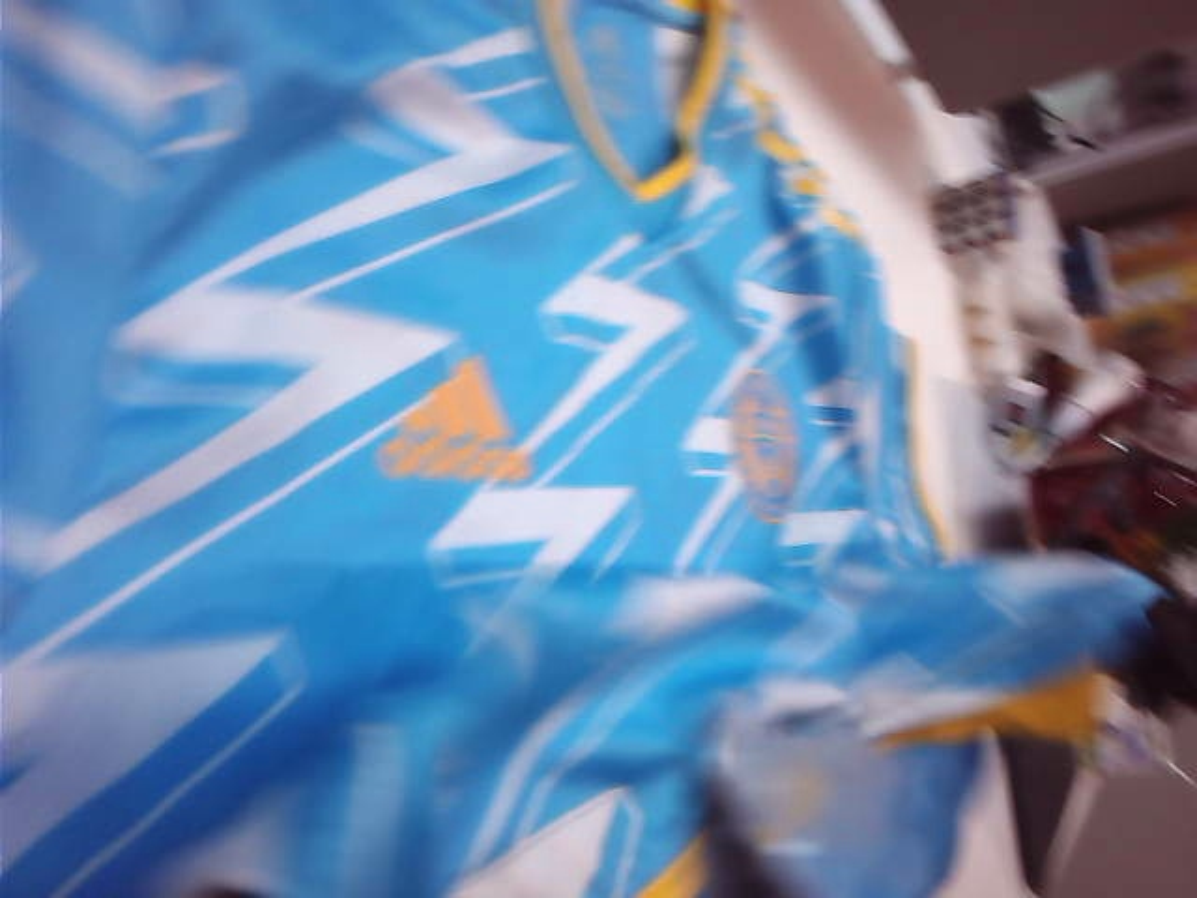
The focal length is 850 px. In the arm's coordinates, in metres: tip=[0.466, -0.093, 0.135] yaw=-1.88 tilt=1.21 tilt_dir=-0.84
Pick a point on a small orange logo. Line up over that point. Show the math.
Small orange logo: pixel (453, 427)
Where the gripper would land: (135, 800)
Error right in the image ≈ 0.061 m
Error up in the image ≈ 0.096 m
Image right, in the arm's axes = (cos(yaw), sin(yaw)) = (cos(-1.88), sin(-1.88)) = (-0.304, -0.953)
Image up, in the arm's axes = (-sin(yaw), cos(yaw)) = (0.953, -0.304)
Move = error right × image right + error up × image up = 0.061 × (-0.304, -0.953) + 0.096 × (0.953, -0.304) = (0.073, -0.087) m
Target = tip + move = (0.466, -0.093) + (0.073, -0.087) = (0.539, -0.180) m
Distance to move = √(0.073² + (-0.087)²) = 0.114 m
Lined up to begin with (within 0.02 m)? 0.114 ≥ 0.02, so no
